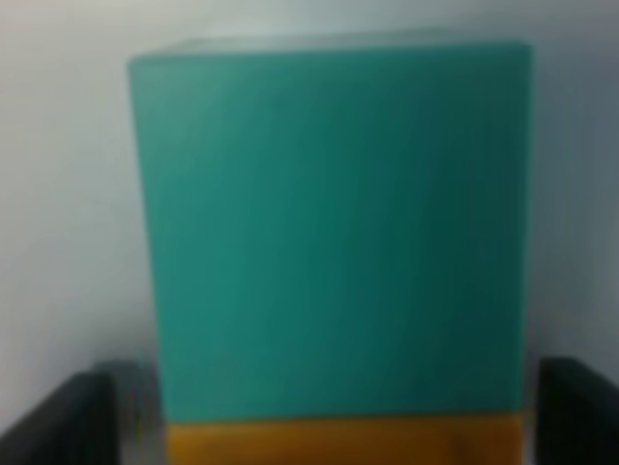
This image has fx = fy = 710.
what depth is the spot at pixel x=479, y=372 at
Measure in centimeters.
The camera is 8.9 centimeters from the spot at pixel x=479, y=372.
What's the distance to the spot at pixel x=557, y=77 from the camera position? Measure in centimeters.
About 10.8 centimeters.
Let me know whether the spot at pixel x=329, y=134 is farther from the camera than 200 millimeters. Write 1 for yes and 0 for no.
0
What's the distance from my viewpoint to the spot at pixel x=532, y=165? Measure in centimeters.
Somewhere near 11.4 centimeters.
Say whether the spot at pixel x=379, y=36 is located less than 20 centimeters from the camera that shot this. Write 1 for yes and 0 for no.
1
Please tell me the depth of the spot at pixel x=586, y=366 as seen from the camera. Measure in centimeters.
Depth: 11.9 centimeters.
